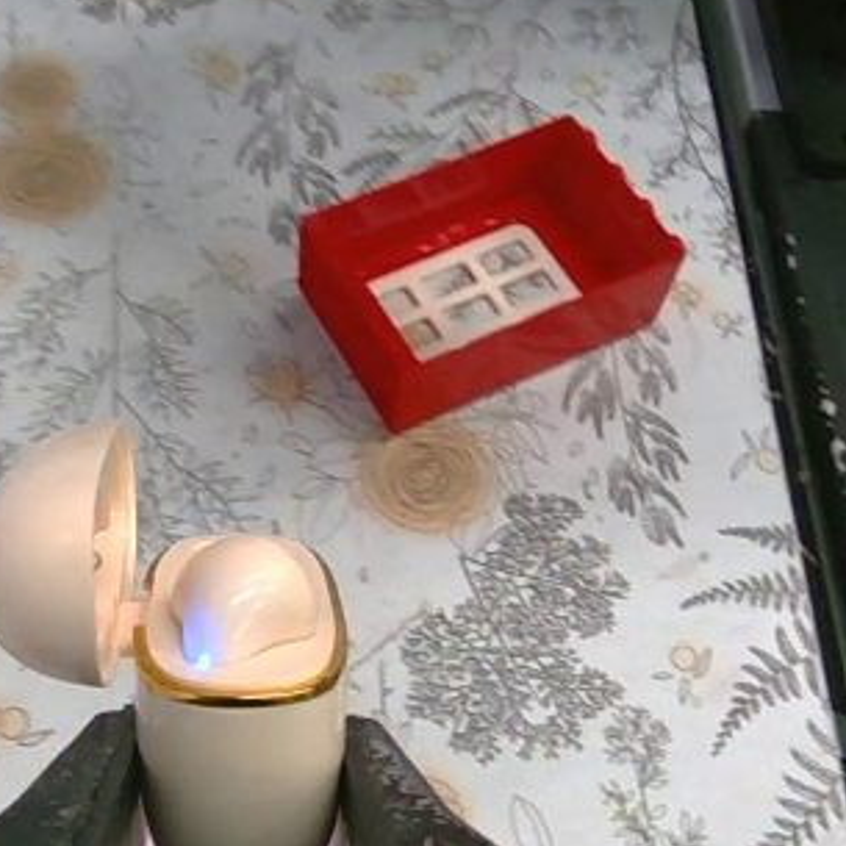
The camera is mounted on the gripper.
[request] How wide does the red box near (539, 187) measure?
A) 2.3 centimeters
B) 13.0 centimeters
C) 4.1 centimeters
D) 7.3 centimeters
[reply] D)
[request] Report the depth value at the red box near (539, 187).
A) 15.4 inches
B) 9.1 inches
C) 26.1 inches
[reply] A)
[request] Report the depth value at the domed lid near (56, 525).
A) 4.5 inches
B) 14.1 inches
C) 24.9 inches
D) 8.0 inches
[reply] A)
